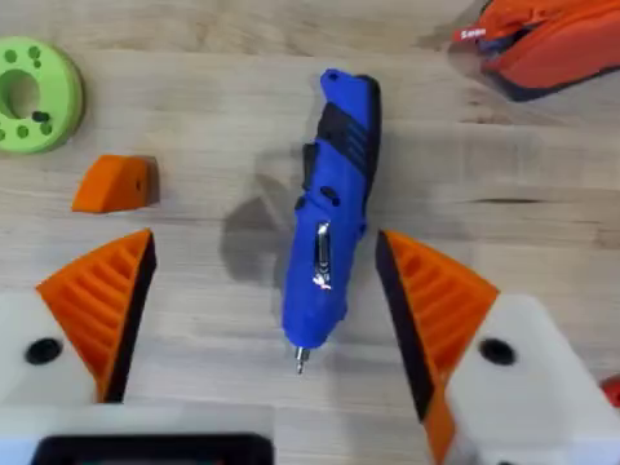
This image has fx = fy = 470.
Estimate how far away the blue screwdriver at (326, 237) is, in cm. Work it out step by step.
Physical span ~ 21.8 cm
Endpoints: (306, 360), (353, 75)
Span in pixels = sqrt((353 - 306)**2 + (360 - 75)**2) = 289 px
Depth = focal length * physical span / span in pixels = 470 * 21.8 / 289 = 35.5 cm
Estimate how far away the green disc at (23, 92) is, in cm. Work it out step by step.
Physical span ~ 8.6 cm
Endpoints: (23, 38), (23, 151)
Span in pixels = 151 - 38 = 113 px
Depth = focal length * physical span / span in pixels = 470 * 8.6 / 113 = 35.8 cm
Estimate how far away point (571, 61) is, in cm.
29.8
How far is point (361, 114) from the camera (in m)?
0.333
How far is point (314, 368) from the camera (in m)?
0.388
